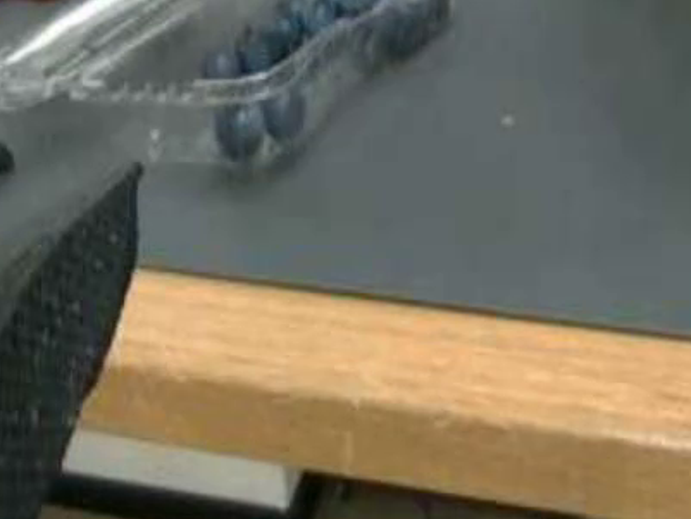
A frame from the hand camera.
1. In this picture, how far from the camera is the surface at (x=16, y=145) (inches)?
Roughly 14.8 in
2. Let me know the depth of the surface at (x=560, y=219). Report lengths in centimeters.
Roughly 29.6 cm
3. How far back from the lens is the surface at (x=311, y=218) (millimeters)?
Roughly 311 mm
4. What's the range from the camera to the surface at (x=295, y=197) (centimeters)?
Roughly 32.3 cm
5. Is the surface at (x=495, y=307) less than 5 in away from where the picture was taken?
Nope
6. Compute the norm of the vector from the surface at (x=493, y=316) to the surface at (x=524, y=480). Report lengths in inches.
Roughly 1.7 in
